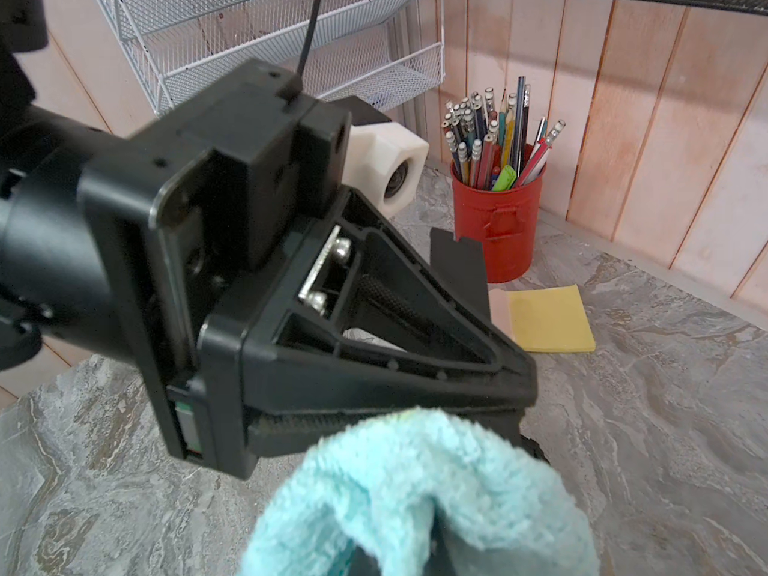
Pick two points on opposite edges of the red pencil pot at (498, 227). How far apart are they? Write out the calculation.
Real span ≈ 8.9 cm
Edge pixels: (453, 227), (536, 229)
Span in the image = √((536 − 453)² + (229 − 227)²) = 83 px
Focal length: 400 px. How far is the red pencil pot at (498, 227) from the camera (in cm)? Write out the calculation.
Depth = focal length × real span ÷ span in the image = 400 × 8.9 ÷ 83 = 42.9 cm
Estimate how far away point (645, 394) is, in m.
0.36
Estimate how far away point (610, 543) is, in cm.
28.9
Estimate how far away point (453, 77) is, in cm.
60.3
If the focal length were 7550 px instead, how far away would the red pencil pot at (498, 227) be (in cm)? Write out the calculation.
Depth = focal length × real span ÷ span in the image = 7550 × 8.9 ÷ 83 = 809.6 cm
